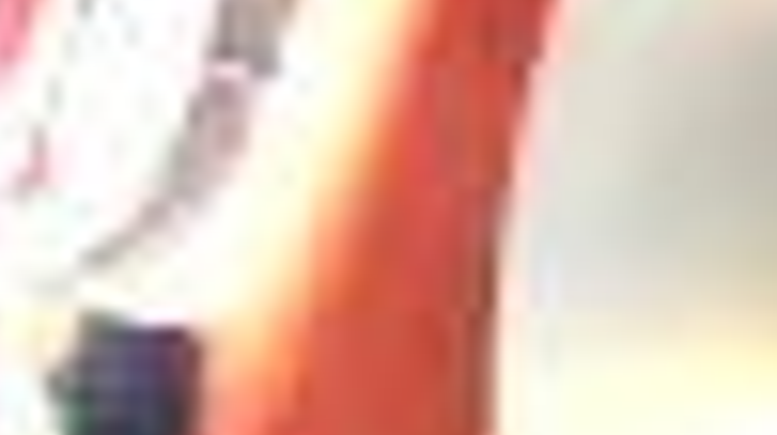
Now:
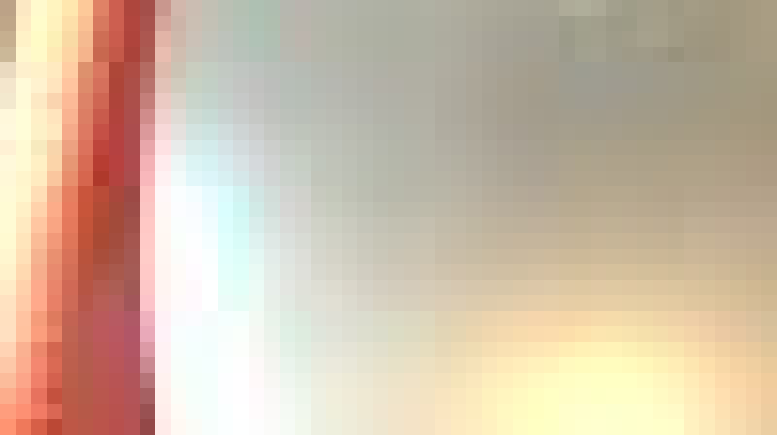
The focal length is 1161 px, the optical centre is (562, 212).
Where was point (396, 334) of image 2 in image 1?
out of view
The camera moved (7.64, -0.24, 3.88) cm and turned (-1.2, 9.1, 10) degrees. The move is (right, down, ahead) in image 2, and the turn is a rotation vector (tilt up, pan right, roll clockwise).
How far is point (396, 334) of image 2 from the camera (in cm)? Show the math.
Match in image 1: out of view, so can't triangulate
Depth by eye ≈ 40.2 cm
